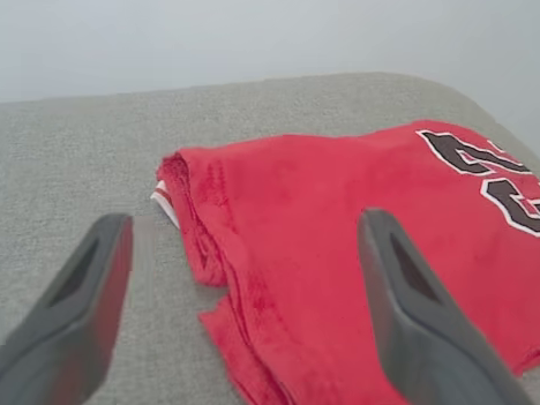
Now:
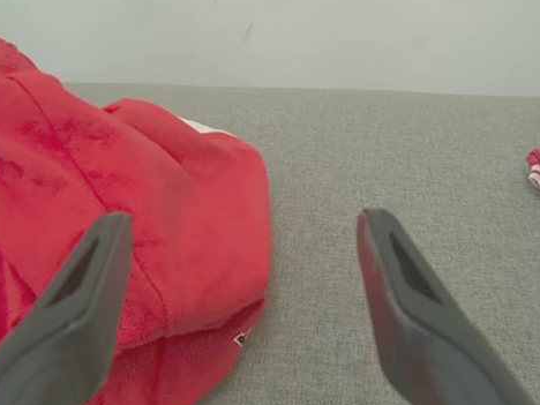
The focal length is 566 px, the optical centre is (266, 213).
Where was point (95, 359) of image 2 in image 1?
on the gripper
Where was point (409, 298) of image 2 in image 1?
on the gripper
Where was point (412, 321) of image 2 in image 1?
on the gripper
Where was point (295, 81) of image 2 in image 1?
out of view
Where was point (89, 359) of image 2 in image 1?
on the gripper
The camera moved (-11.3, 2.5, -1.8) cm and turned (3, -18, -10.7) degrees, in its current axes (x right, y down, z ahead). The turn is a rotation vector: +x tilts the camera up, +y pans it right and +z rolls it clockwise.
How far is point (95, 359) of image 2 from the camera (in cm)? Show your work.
Match in image 1: it moves with the camera, so can't triangulate
Depth ≈ 8.8 cm
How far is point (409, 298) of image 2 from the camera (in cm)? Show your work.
Match in image 1: it moves with the camera, so can't triangulate
Depth ≈ 8.7 cm
